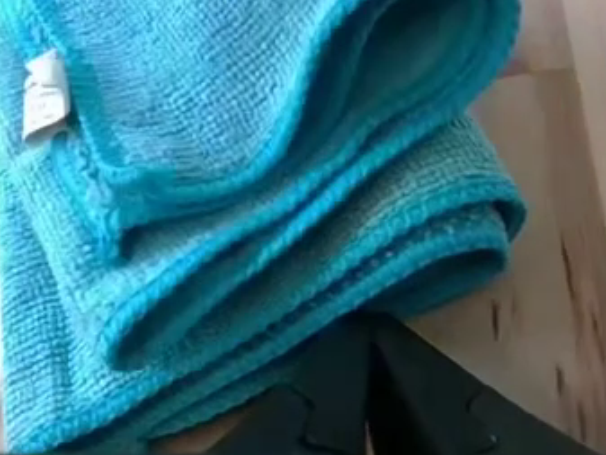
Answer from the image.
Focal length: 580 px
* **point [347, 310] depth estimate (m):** 0.10
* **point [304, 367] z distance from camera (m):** 0.08
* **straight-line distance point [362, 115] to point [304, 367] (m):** 0.04
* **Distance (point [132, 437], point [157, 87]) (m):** 0.06
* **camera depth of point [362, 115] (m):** 0.09
